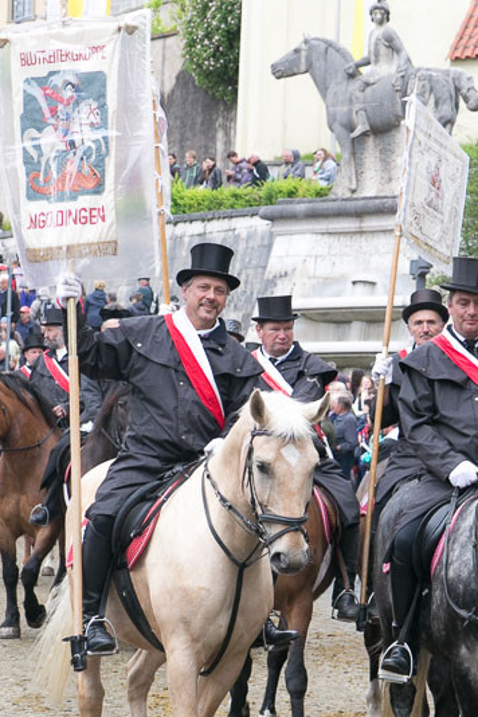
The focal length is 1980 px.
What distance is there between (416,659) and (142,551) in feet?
5.26

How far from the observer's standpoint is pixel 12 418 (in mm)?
17346

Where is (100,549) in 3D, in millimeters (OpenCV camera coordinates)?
(-644, 887, 9150)

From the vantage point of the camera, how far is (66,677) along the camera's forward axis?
9.69 m

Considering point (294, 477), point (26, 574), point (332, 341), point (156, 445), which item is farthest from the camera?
point (332, 341)

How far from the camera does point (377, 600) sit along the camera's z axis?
34.0 feet

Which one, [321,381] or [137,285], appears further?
[137,285]

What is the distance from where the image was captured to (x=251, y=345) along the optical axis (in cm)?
1258

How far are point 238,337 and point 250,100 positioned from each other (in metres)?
47.9

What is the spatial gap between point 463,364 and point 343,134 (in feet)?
110

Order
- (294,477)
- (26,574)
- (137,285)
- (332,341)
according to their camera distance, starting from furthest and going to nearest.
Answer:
(332,341) > (137,285) > (26,574) > (294,477)

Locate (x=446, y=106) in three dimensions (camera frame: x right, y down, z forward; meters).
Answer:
(4.18, -5.07, 39.90)

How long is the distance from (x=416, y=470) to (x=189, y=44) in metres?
56.1

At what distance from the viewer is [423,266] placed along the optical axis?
20350 mm

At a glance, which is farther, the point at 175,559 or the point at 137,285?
the point at 137,285

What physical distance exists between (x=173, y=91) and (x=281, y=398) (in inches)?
2323

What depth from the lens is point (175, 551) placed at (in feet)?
28.0

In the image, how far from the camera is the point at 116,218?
10775 millimetres

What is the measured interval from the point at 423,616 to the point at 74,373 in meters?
2.12

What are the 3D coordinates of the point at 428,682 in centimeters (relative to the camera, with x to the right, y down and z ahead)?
(93, 159, 959)

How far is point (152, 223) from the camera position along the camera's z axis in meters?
10.9

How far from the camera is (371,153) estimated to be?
140 feet

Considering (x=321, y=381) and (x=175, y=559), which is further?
(x=321, y=381)
